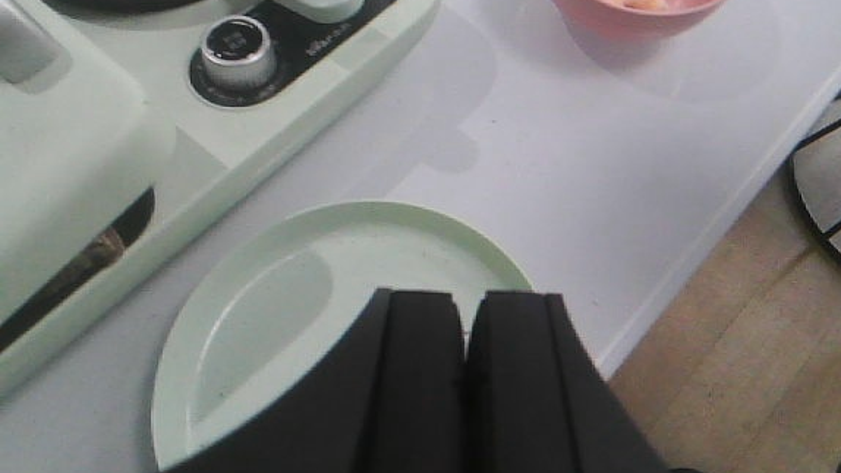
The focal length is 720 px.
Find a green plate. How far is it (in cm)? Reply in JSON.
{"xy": [271, 308], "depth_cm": 35.9}
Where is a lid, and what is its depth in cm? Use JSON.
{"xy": [85, 145], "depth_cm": 27.2}
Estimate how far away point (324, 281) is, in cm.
36.8
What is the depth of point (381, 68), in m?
0.396
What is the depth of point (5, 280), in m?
0.265
